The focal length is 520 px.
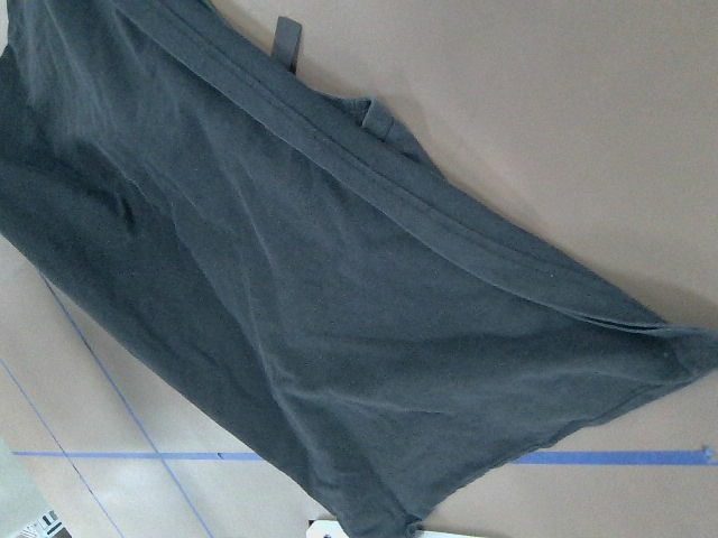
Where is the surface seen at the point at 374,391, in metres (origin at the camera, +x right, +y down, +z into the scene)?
(0.010, 0.090, 0.374)

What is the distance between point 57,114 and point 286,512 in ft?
1.52

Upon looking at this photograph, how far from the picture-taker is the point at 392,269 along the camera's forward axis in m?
0.33

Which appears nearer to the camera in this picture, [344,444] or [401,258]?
[401,258]

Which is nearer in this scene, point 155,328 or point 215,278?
point 215,278

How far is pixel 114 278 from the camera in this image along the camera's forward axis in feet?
1.67

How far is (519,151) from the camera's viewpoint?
263 millimetres

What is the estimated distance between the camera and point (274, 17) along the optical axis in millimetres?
303

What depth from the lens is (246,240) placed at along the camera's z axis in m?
0.40

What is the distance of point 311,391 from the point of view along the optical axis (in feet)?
1.36

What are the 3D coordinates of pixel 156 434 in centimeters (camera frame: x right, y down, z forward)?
(-26.5, 21.7, 67.4)

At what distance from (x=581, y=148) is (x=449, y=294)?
11.4cm

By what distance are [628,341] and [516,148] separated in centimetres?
11.4

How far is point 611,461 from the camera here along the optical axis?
313 millimetres

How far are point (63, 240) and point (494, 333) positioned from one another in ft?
1.45

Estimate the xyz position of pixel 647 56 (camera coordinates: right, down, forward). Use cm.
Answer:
(12.1, -8.9, 21.8)

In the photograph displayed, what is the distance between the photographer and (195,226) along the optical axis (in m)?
0.43

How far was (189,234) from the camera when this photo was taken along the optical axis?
1.429ft

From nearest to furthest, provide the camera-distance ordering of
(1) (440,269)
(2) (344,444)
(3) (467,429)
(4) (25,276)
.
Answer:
(1) (440,269), (3) (467,429), (2) (344,444), (4) (25,276)

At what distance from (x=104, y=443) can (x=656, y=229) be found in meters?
0.82

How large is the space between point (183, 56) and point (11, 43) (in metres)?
0.24

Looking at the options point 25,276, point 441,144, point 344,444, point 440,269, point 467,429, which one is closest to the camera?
point 441,144

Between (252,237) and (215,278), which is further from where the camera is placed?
(215,278)
